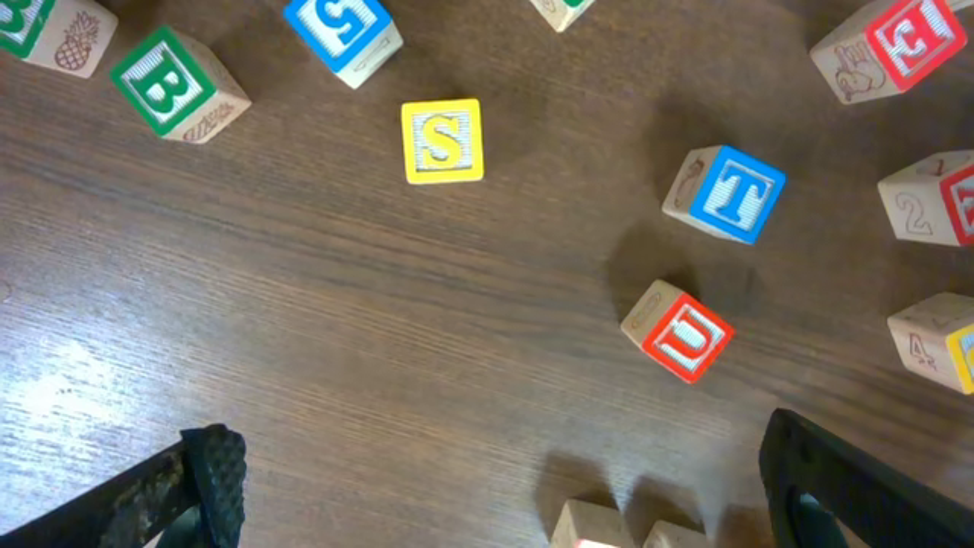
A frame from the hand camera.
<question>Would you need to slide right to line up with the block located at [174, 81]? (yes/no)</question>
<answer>no</answer>
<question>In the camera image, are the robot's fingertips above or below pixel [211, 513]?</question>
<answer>above</answer>
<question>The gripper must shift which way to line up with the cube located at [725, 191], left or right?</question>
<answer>right</answer>
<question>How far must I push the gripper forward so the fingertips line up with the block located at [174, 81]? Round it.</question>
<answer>13 centimeters</answer>
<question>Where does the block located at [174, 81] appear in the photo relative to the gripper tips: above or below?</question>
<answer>above</answer>
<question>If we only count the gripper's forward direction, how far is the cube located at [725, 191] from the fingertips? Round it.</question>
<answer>12 centimeters</answer>
